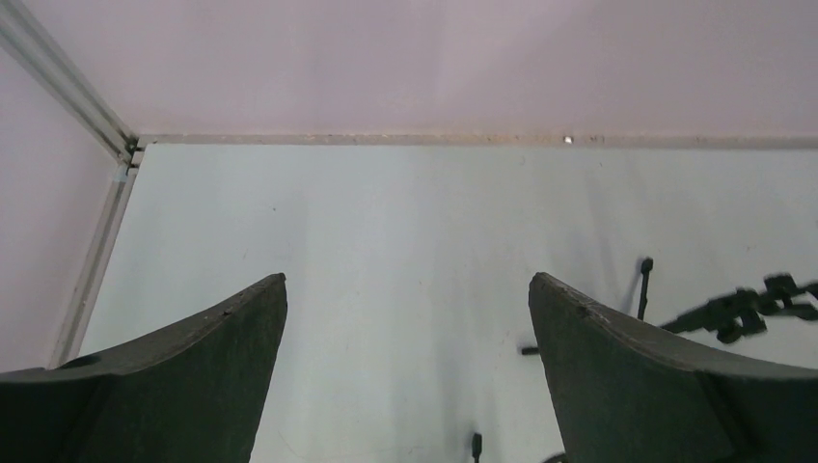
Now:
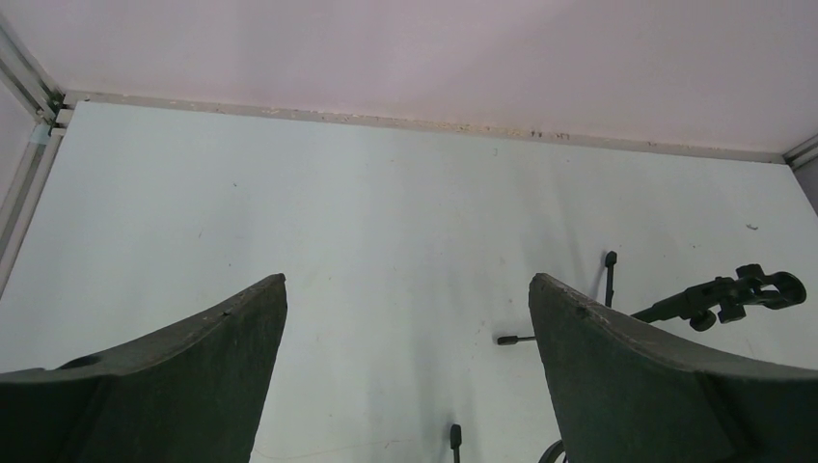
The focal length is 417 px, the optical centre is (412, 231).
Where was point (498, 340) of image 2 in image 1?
[522, 351]
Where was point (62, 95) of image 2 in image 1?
[136, 139]
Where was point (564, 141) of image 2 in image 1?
[598, 144]
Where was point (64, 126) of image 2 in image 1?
[137, 166]
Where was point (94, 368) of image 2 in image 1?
on the gripper
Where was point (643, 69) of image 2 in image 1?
[675, 66]
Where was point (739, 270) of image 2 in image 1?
[767, 282]
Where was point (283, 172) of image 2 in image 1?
[317, 194]
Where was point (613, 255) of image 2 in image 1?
[649, 261]
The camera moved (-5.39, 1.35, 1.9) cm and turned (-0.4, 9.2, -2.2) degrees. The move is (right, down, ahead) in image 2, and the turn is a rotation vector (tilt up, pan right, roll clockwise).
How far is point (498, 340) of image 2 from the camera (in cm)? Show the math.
Same point in image 1: (522, 351)
Lens distortion: small
With the camera's turn undone = (522, 351) rotated by (0.4, -9.2, 2.2) degrees = (448, 347)
Shift in x = 448 − 498 = -50 px
Pixels from centre = 448 − 412 = 36 px
Depth = (focal length × move right − pixels from centre × move ahead) / shift = (417 × (-5.39) − 36 × 1.9) / (-50) = (-2247.63 − 68.4) / (-50) = -2316.03 / (-50) = 46.3 cm
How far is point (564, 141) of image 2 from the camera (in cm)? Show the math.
Same point in image 1: (598, 144)
Lens distortion: small
With the camera's turn undone = (598, 144) rotated by (0.4, -9.2, 2.2) degrees = (526, 151)
Shift in x = 526 − 564 = -38 px
Pixels from centre = 526 − 412 = 114 px
Depth = (focal length × move right − pixels from centre × move ahead) / shift = (417 × (-5.39) − 114 × 1.9) / (-38) = (-2247.63 − 216.6) / (-38) = -2464.23 / (-38) = 64.8 cm
